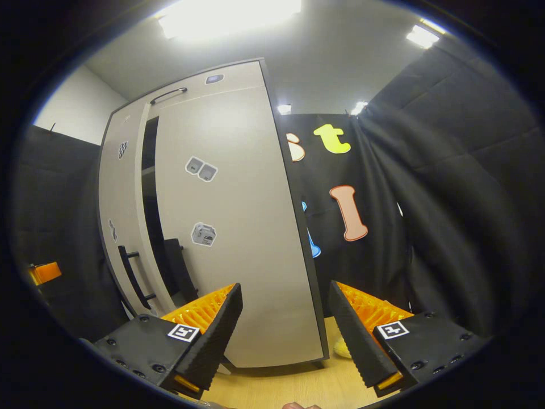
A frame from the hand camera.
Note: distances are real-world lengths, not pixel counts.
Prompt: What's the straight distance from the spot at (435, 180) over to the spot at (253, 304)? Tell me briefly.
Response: The distance is about 846 mm.

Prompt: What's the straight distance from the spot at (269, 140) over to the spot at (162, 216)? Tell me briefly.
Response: The distance is about 266 mm.

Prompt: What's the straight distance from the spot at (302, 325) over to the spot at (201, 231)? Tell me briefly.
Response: The distance is about 297 mm.

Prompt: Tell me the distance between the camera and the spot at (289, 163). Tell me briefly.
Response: Somewhere near 315 mm.

